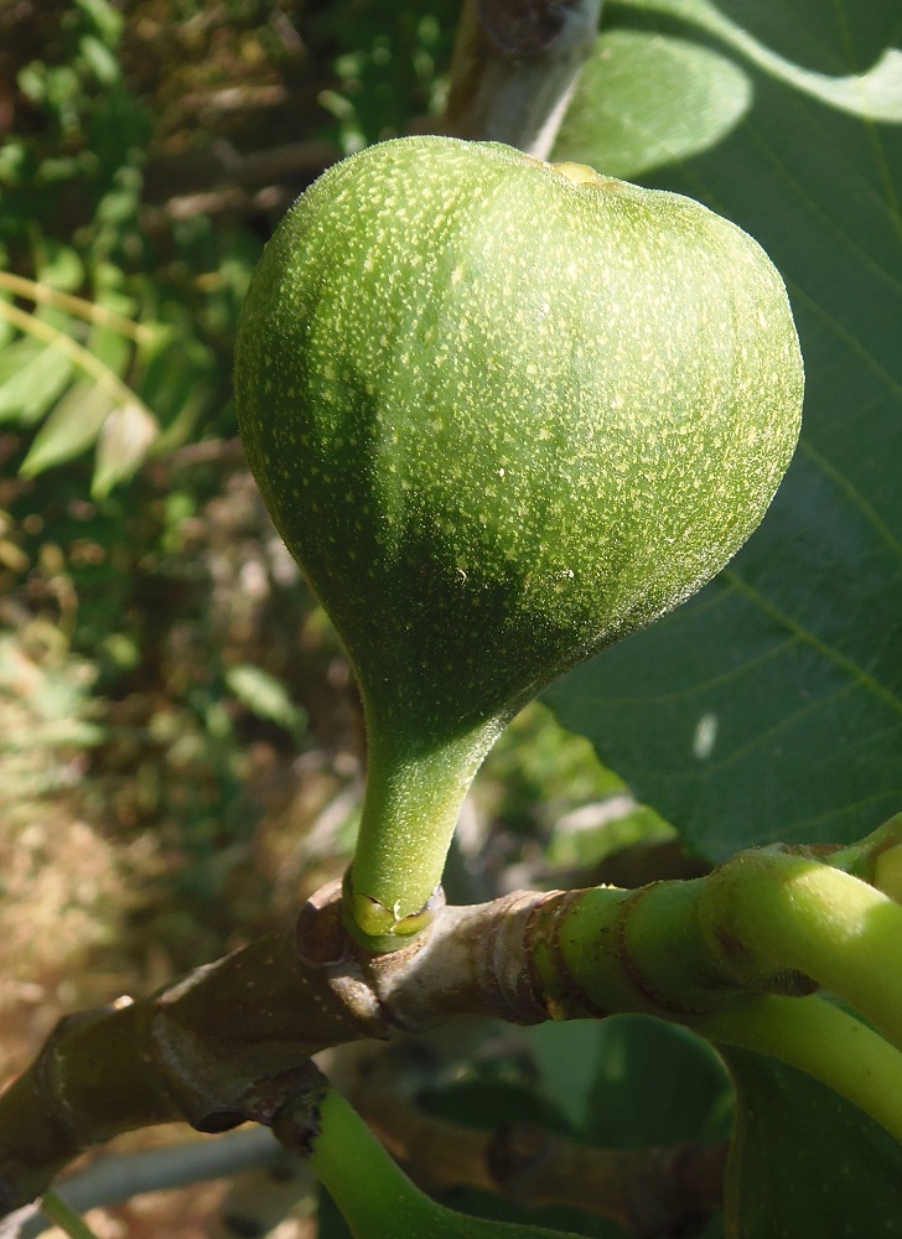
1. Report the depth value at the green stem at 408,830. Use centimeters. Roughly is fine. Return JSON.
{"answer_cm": 14}
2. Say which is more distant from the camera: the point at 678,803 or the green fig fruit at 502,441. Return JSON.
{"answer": "point at 678,803"}
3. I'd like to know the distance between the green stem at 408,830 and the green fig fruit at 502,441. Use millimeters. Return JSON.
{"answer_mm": 34}
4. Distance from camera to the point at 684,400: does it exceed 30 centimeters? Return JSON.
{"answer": false}
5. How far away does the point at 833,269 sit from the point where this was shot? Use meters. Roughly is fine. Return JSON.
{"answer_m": 0.19}
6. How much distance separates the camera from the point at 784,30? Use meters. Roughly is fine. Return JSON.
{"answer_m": 0.18}
